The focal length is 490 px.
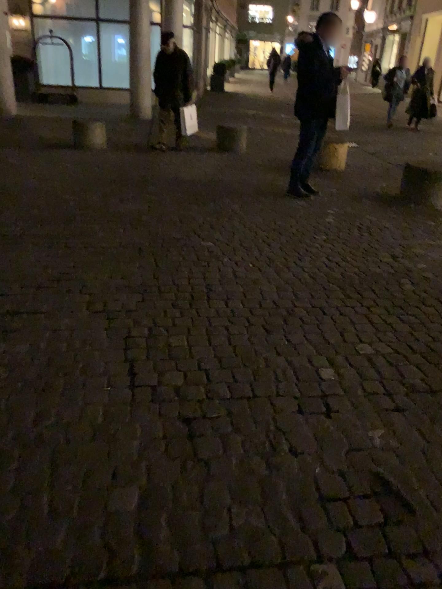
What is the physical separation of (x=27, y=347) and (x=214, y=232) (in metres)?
2.09

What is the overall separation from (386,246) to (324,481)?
274cm

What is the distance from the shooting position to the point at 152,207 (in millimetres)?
4652

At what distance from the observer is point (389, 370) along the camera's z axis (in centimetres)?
229

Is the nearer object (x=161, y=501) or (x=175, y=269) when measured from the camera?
(x=161, y=501)

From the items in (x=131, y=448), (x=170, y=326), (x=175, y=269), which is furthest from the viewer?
(x=175, y=269)

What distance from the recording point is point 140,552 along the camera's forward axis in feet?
4.45

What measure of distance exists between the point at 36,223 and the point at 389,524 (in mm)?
3482

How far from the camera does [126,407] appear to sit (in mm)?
1928

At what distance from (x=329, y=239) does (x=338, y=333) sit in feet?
5.38

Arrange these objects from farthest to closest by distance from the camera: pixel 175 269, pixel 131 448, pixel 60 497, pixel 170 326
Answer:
pixel 175 269 → pixel 170 326 → pixel 131 448 → pixel 60 497

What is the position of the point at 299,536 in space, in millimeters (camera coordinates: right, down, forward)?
(232, 727, 1430)

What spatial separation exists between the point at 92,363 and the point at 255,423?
2.62 ft

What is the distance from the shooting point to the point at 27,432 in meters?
1.76

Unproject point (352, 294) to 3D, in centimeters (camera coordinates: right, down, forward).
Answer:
(83, 4, 306)

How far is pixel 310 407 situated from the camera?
6.55ft

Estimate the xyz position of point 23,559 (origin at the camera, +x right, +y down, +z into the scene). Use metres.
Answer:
(-0.53, 0.73, 1.32)

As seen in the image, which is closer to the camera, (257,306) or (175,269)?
(257,306)

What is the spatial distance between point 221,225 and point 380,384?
2380 millimetres

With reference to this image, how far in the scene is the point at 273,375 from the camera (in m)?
2.19

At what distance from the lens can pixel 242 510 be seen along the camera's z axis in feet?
4.92

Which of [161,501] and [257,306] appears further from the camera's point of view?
[257,306]

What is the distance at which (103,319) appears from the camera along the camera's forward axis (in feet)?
8.43
